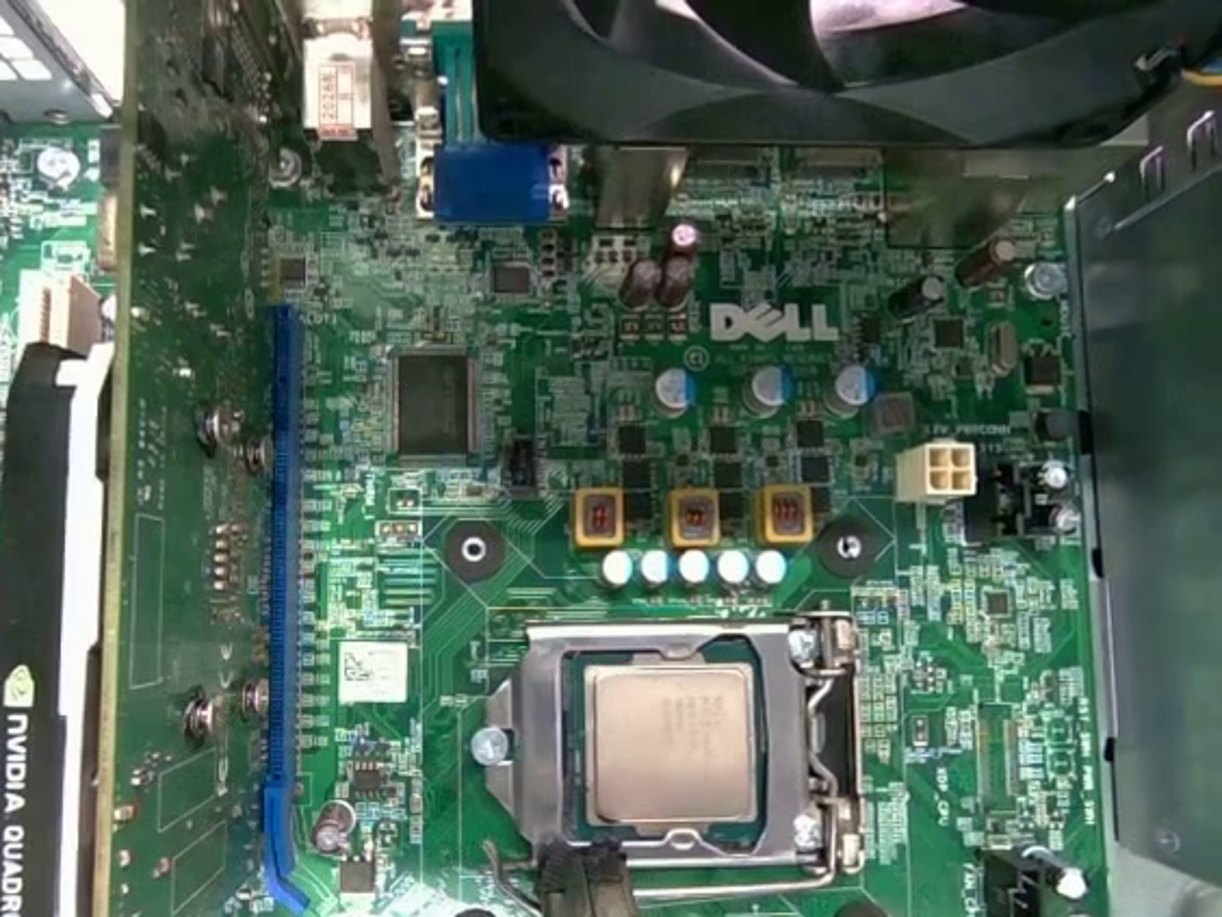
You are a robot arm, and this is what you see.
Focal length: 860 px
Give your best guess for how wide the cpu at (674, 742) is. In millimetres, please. Close to 31 mm.
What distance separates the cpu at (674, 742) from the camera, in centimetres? 16.3 cm, roughly.
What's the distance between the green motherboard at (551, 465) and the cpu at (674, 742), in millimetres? Approximately 59 mm.
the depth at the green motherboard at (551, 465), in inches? I'd estimate 6.8 in.
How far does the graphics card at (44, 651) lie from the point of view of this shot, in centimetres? Depth: 9.7 cm.
